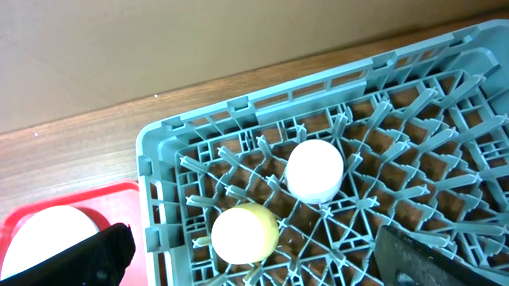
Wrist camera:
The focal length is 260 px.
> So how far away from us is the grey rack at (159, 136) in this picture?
About 37.2 centimeters.
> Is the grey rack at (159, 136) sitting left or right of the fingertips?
Left.
